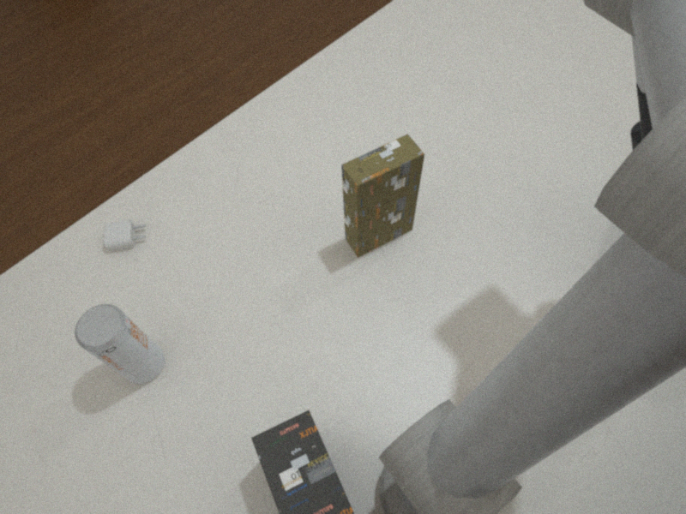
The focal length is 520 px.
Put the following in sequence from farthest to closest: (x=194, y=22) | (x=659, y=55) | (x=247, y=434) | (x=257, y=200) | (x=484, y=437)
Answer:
(x=194, y=22) > (x=257, y=200) > (x=247, y=434) > (x=484, y=437) > (x=659, y=55)

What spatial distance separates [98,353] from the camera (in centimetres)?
54.5

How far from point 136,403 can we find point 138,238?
0.767 feet

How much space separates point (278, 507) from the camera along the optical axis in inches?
19.19

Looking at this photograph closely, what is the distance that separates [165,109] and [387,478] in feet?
5.758

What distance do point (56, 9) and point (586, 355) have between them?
8.766 ft

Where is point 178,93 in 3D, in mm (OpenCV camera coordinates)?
(-627, -624, 1989)

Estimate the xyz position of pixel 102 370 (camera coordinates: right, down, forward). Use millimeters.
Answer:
(-306, 144, 662)

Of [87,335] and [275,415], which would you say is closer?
[87,335]

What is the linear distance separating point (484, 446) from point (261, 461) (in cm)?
25.5

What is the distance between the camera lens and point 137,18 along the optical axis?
221.3 cm

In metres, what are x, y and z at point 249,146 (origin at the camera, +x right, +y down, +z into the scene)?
(-0.149, -0.178, 0.834)

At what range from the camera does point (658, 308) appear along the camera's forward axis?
21.2cm

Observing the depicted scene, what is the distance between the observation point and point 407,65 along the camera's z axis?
912 millimetres

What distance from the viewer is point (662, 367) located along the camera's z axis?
0.232 m

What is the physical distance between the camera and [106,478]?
1.969 ft

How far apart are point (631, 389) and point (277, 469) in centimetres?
35.5

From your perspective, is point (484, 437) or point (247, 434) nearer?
point (484, 437)

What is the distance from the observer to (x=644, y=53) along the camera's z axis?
281mm

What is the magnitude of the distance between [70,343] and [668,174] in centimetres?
69.9

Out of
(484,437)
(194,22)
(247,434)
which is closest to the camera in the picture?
(484,437)

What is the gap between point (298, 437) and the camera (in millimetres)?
517
